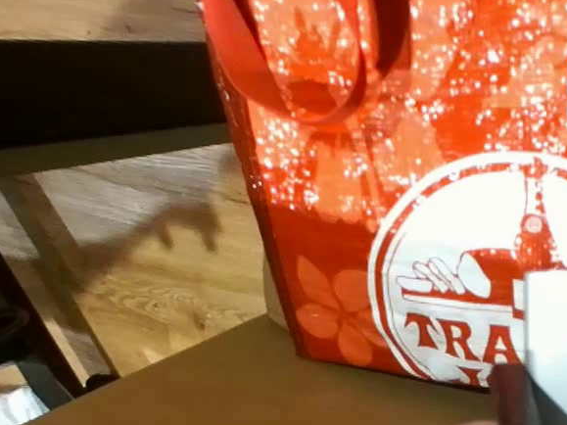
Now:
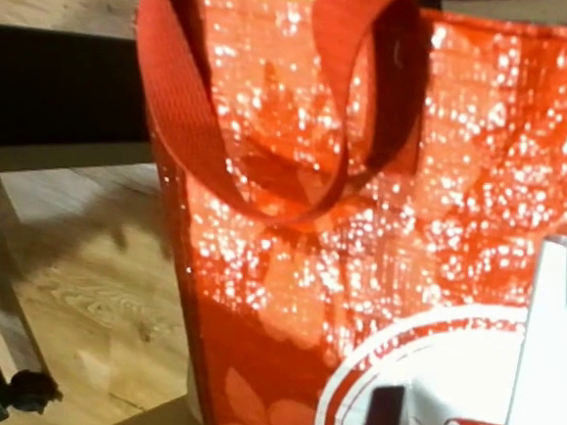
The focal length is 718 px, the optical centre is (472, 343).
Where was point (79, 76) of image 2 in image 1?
[126, 77]
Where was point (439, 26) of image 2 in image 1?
out of view
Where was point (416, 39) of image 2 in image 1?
out of view
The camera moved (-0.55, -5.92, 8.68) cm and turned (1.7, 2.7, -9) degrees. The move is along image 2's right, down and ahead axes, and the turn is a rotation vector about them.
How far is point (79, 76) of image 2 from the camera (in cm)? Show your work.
Same point in image 1: (126, 77)
Lens distortion: small
Without the rotation = (126, 77) rotated by (-1.7, -2.7, 9) degrees = (133, 41)
Parallax in x = 133 - 79 = 54 px
Pixels from centre = 133 - 472 = -339 px
Depth = (focal length * move right - pixels from centre * move ahead) / parallax = (718 * (-0.55) - (-339) * 8.68) / 54 = (-394.9 - (-2942.52)) / 54 = 2547.62 / 54 = 47.2 cm
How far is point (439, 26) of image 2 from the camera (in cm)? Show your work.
Same point in image 1: out of view, so can't triangulate
Depth: about 19.4 cm
